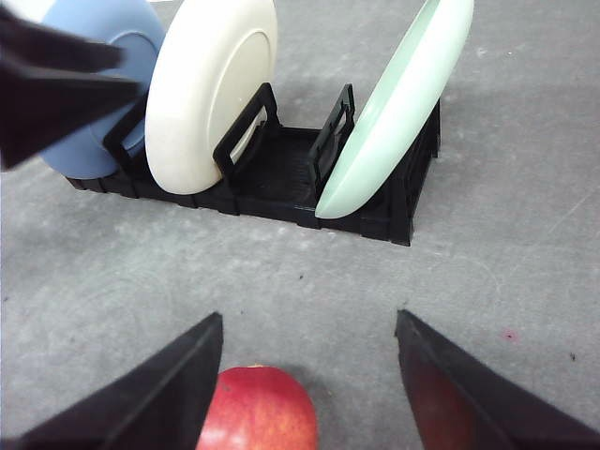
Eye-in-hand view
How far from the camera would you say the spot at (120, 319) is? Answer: 37.1 centimetres.
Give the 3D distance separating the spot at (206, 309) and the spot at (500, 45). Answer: 43.9 centimetres.
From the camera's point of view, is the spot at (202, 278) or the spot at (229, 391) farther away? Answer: The spot at (202, 278).
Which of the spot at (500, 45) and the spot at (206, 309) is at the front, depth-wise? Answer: The spot at (206, 309).
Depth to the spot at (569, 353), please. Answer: 27.0 centimetres.
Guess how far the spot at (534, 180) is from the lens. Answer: 36.1 centimetres.
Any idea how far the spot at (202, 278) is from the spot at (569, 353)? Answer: 28.4 centimetres.
